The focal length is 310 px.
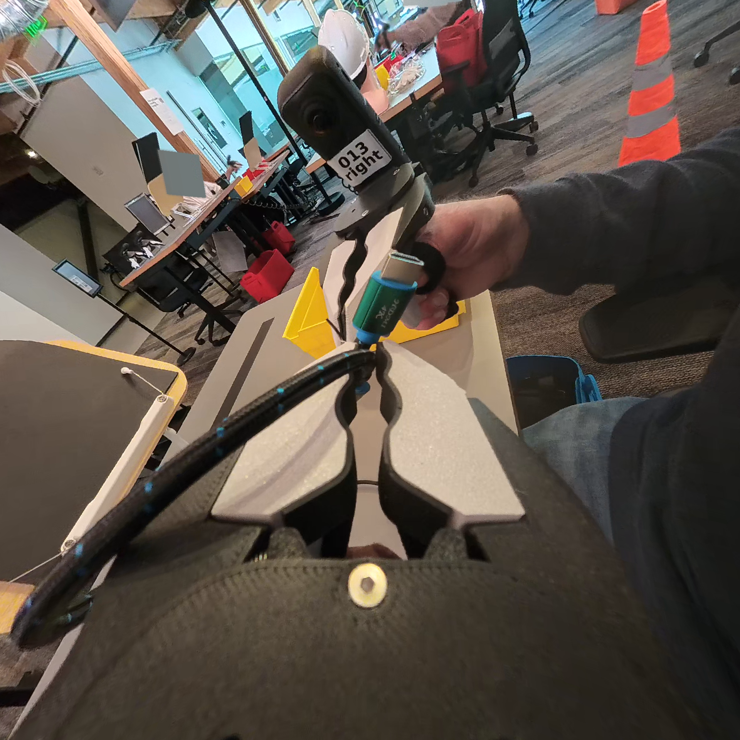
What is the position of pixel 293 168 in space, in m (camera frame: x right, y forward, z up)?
(-1.031, 4.163, 2.701)

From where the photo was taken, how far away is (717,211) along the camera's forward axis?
0.211 m

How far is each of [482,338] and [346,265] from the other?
0.297m

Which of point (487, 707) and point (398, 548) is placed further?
point (398, 548)

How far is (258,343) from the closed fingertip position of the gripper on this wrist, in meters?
0.750

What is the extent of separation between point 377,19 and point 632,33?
3.070 meters

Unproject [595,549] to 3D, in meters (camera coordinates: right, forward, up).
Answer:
(0.042, 0.057, -0.033)

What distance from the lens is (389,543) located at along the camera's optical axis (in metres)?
0.337

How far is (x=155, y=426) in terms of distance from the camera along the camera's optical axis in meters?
0.433

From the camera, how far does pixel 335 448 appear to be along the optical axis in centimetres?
7.7

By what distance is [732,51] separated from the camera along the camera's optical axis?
1.663 meters

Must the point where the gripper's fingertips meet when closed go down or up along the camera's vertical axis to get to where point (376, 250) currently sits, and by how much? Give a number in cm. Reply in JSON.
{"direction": "up", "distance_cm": 6.2}

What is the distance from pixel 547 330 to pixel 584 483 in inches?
42.19

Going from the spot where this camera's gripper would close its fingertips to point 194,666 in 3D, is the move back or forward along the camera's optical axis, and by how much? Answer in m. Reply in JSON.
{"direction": "back", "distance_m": 0.102}

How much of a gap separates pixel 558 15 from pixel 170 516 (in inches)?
247.70

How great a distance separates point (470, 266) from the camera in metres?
0.248

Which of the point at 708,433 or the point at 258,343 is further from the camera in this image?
the point at 258,343

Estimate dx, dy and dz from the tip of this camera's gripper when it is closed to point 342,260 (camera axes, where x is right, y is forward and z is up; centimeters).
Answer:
(-1.9, 7.0, 6.5)

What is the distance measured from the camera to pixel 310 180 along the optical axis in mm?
4848

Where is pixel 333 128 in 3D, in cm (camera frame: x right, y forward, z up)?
(-2.4, 20.6, 16.1)

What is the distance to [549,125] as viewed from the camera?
2.261 metres

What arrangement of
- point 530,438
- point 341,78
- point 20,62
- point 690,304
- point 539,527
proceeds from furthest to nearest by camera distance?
point 20,62 → point 530,438 → point 690,304 → point 341,78 → point 539,527

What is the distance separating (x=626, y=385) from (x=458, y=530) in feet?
3.913

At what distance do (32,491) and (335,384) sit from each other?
476mm

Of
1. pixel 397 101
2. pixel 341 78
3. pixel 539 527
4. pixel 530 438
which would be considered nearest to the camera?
pixel 539 527

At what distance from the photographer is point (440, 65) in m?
1.922

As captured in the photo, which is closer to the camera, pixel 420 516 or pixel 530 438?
pixel 420 516
